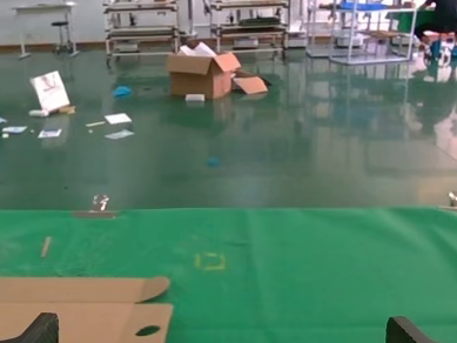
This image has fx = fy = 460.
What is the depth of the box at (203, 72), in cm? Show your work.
Physical size ≈ 60.2 cm
Edge pixels: (167, 68), (230, 76)
Apparent size = sqrt((230 - 167)^2 + (76 - 68)^2) = 64 px
Distance = focal length * physical size / apparent size = 460 * 60.2 / 64 = 432.7 cm
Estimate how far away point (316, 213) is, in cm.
73.0
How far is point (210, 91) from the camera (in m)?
4.235
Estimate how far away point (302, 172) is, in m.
3.017
